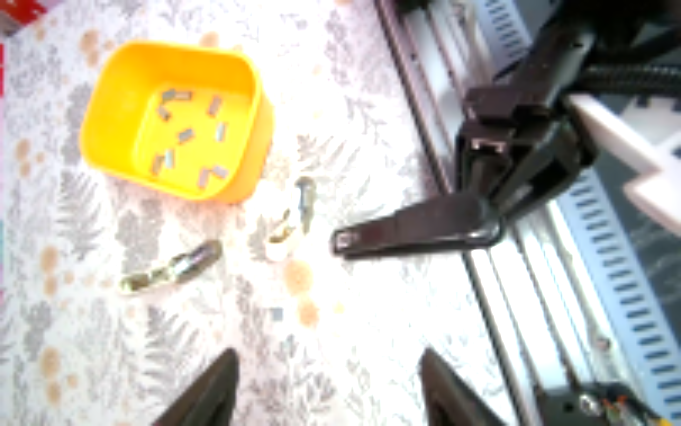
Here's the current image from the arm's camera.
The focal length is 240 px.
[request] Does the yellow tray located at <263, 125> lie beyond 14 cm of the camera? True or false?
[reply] true
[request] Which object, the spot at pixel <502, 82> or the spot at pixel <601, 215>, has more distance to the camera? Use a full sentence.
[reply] From the camera's viewpoint, the farther of the spot at pixel <502, 82> and the spot at pixel <601, 215> is the spot at pixel <502, 82>.
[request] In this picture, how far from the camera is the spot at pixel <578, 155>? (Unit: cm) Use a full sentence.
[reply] In camera coordinates, the spot at pixel <578, 155> has a depth of 17.4 cm.
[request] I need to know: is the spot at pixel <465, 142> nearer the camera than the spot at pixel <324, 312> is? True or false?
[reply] true
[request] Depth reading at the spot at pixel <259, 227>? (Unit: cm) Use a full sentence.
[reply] From where the picture was taken, the spot at pixel <259, 227> is about 30.8 cm away.
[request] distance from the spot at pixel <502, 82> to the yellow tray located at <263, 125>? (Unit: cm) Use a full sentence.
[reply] The yellow tray located at <263, 125> lies at a distance from the spot at pixel <502, 82> of about 27.3 cm.
